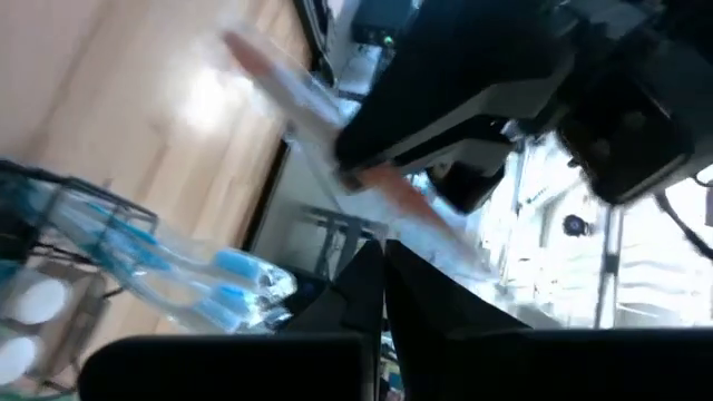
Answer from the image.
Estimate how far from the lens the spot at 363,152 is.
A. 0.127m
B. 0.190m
A
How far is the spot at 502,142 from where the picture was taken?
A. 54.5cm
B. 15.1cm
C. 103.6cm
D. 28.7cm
B
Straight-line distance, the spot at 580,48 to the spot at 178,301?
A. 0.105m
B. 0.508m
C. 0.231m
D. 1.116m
C
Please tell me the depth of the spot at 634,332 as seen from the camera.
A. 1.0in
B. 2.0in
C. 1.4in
C
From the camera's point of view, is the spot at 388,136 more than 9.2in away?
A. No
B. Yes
A
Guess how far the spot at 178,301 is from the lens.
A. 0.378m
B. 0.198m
B
